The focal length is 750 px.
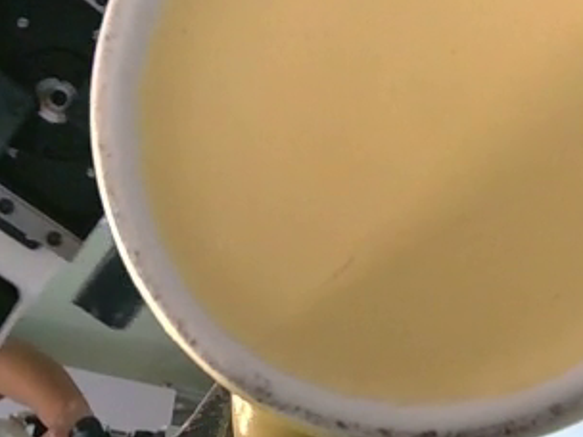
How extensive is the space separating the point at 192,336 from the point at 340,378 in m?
0.016

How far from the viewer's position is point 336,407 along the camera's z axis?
0.076 meters

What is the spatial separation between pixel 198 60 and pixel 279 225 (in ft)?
0.060

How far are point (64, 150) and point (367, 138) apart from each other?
0.209 meters

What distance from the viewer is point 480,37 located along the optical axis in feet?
0.258

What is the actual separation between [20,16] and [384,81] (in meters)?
0.209

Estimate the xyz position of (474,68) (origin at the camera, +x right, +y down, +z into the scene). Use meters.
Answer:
(0.019, -0.015, 0.078)

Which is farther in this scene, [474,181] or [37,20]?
[37,20]

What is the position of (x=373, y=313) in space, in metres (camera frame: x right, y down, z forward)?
(0.008, 0.010, 0.076)

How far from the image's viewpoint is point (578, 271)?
0.256ft

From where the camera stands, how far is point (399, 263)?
0.077 metres

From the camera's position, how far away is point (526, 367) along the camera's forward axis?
7.7 centimetres

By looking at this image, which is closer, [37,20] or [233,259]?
[233,259]

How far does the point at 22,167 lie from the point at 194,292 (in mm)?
211

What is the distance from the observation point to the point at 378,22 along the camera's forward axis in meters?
0.078

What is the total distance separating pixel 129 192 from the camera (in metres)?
0.075

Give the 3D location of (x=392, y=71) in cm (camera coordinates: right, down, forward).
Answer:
(1.0, -1.5, 7.7)

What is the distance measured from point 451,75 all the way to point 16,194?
0.711ft

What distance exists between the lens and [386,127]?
77 mm

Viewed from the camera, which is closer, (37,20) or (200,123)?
(200,123)

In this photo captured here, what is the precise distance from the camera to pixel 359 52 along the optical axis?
3.04 inches
